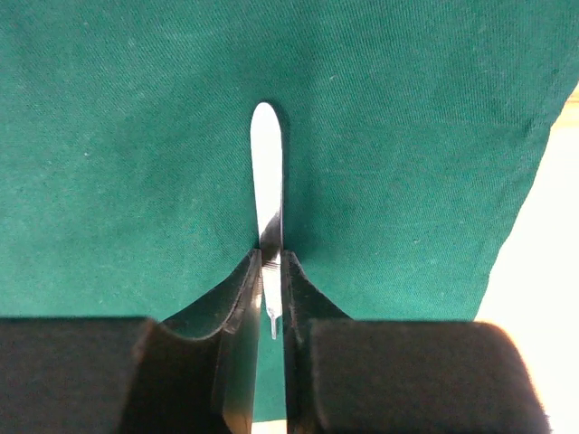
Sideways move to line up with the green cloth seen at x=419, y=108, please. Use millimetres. Right by 49 millimetres.
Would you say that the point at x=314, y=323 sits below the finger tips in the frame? Yes.
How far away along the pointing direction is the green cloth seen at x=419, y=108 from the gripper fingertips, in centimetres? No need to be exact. 2 centimetres.
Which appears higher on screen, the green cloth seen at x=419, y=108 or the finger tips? The green cloth seen at x=419, y=108.
